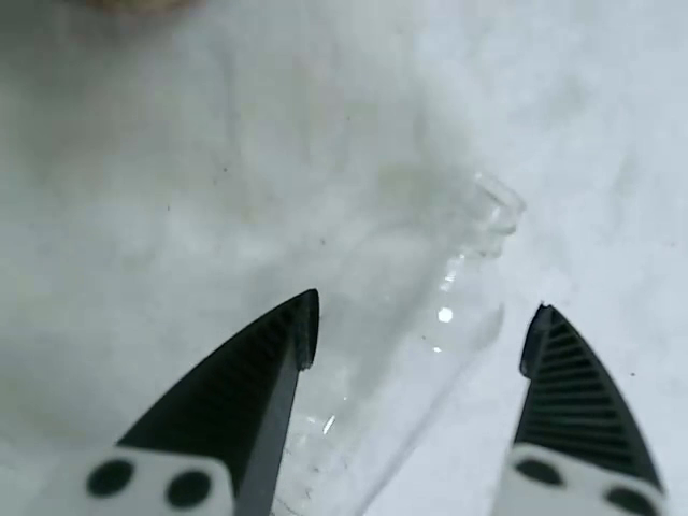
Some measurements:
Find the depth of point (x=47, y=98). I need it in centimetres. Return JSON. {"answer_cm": 13}
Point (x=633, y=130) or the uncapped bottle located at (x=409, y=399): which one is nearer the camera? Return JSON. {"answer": "point (x=633, y=130)"}
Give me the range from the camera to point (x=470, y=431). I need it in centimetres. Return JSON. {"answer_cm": 18}
